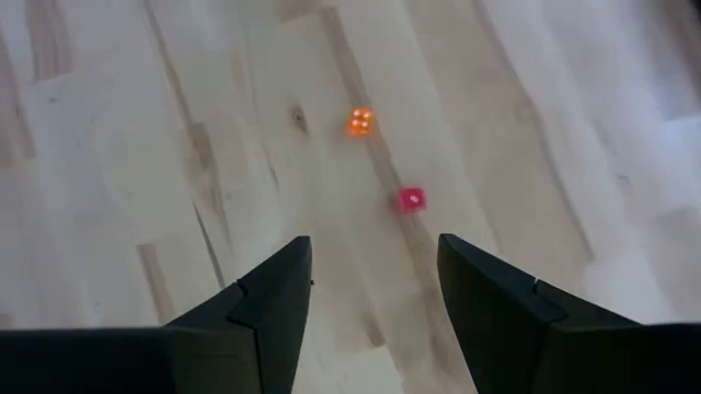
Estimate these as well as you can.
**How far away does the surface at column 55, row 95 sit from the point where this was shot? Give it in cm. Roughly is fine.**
approximately 24 centimetres

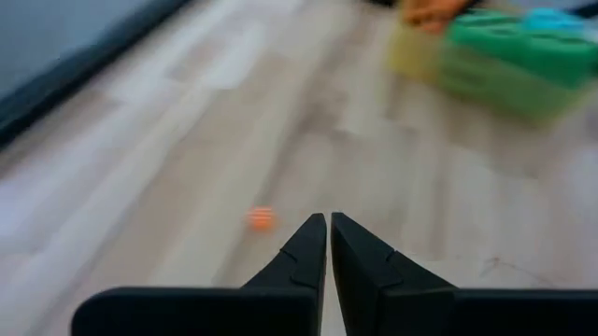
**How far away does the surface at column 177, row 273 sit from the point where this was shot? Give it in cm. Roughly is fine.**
approximately 24 centimetres

